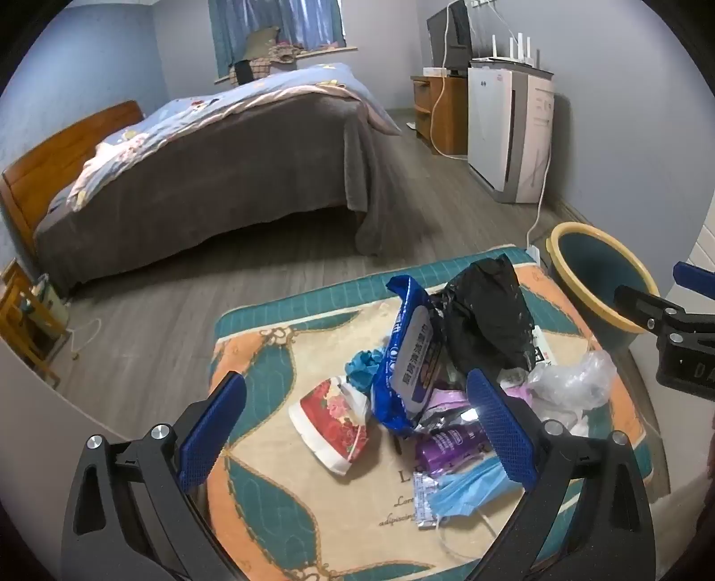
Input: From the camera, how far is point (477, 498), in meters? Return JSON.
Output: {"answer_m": 0.162}
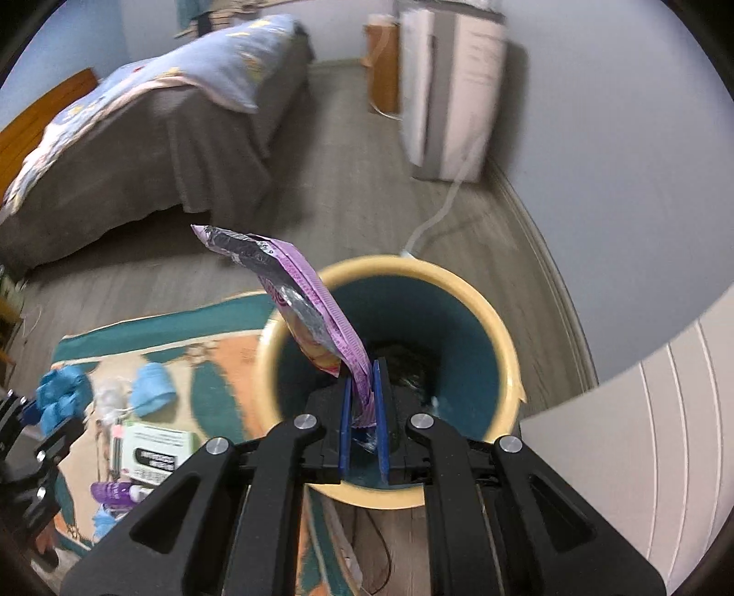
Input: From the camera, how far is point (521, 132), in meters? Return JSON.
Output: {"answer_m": 0.591}
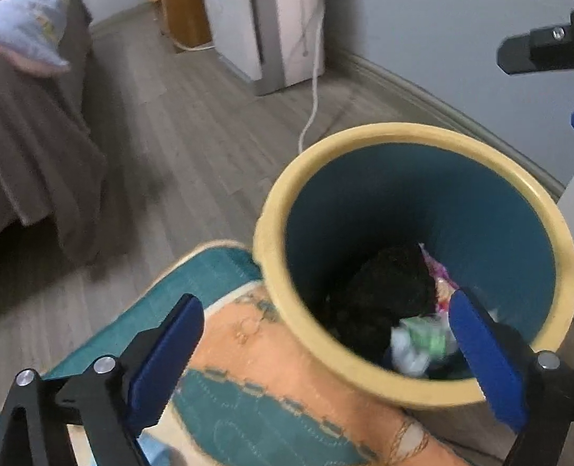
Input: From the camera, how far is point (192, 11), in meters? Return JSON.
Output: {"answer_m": 1.096}
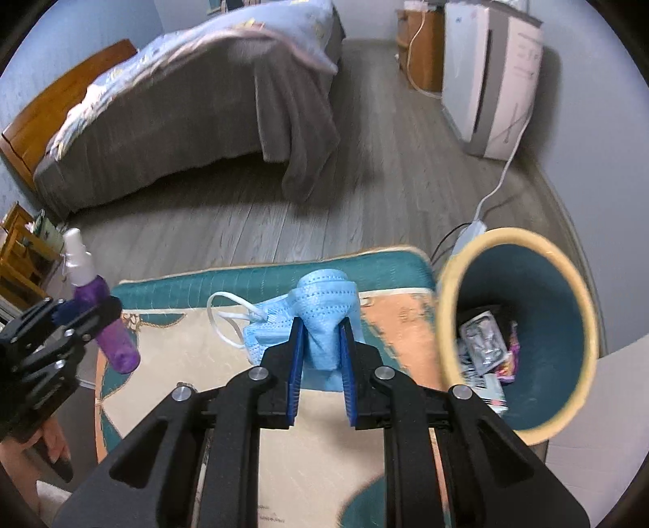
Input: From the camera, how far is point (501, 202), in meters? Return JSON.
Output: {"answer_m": 0.610}
